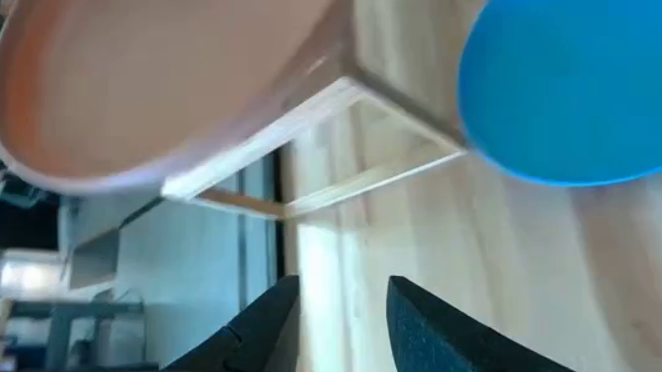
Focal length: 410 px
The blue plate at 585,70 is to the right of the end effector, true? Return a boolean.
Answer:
True
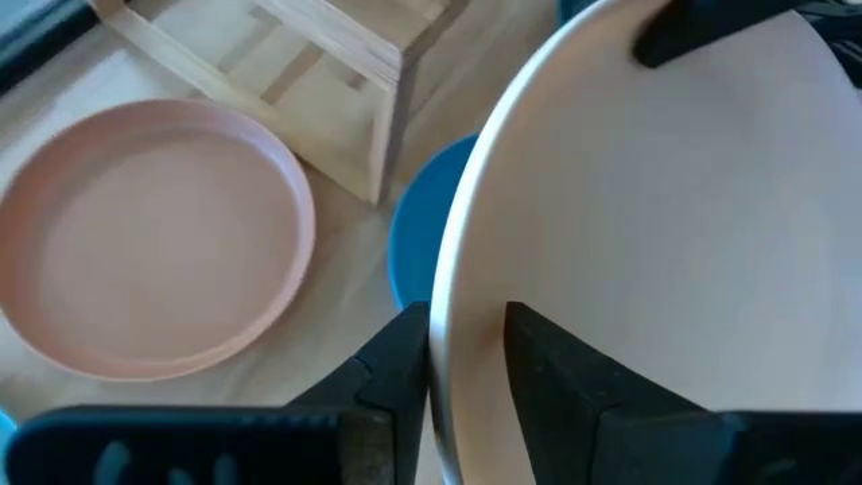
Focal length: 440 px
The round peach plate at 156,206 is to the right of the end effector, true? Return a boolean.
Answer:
False
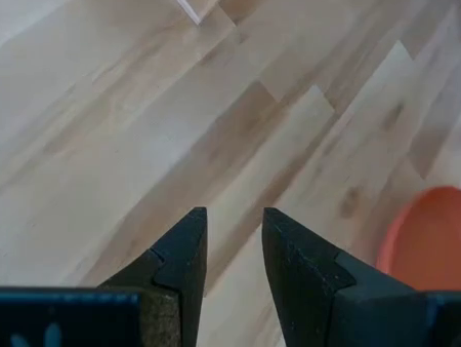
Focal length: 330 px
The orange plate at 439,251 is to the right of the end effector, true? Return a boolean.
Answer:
True
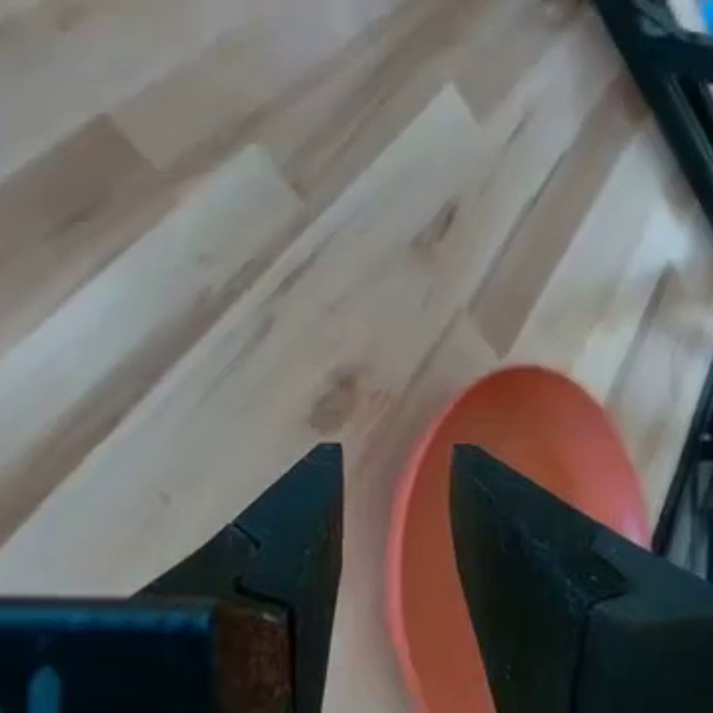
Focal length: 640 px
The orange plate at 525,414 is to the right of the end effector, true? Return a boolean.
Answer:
True
